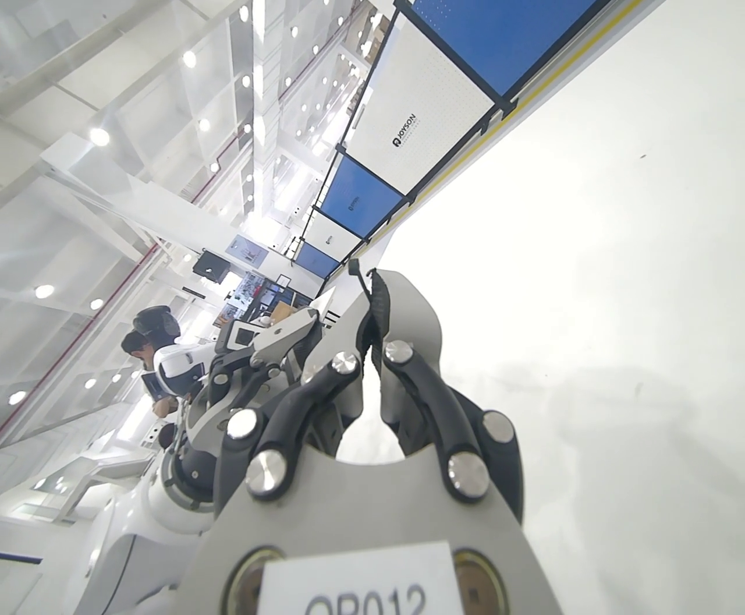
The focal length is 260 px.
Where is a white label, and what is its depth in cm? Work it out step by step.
Position in the image: (412, 579)
Edge pixels: (262, 578), (456, 578)
Size in pixels = 456 − 262 = 194 px
True size ≈ 3.4 cm
Depth = focal length × true size / size in pixels = 260 × 3.4 / 194 = 4.6 cm
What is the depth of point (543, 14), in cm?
153.1
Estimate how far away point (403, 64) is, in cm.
204.0
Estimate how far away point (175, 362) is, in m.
1.35
